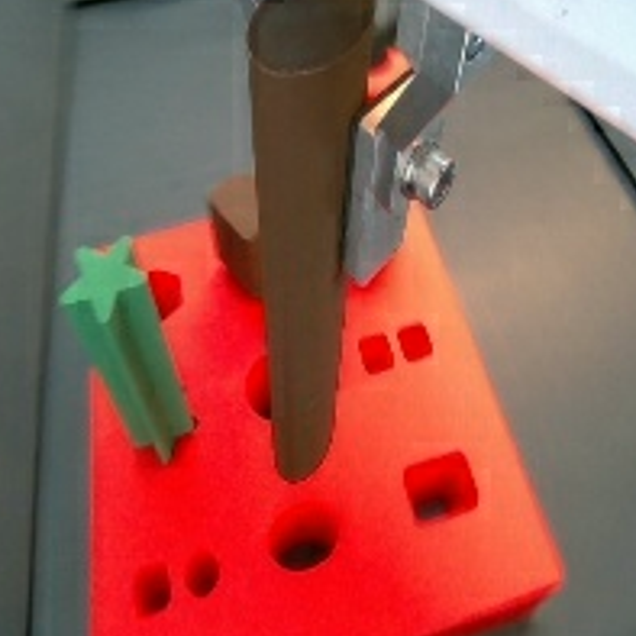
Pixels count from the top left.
The depth of the spot at column 560, row 408 is 35 cm.
Measured from the camera, the closer of the board at column 382, row 595 and the spot at column 53, row 427 is the board at column 382, row 595.
The spot at column 560, row 408 and the board at column 382, row 595 sit about 18 cm from each other.
The spot at column 385, row 492 and the spot at column 101, row 427 are 16 cm apart.
The estimated distance from the spot at column 234, row 150 to the spot at column 20, row 305 is 21 cm.
From the viewpoint of this photo, the spot at column 101, row 427 is 29 cm away.
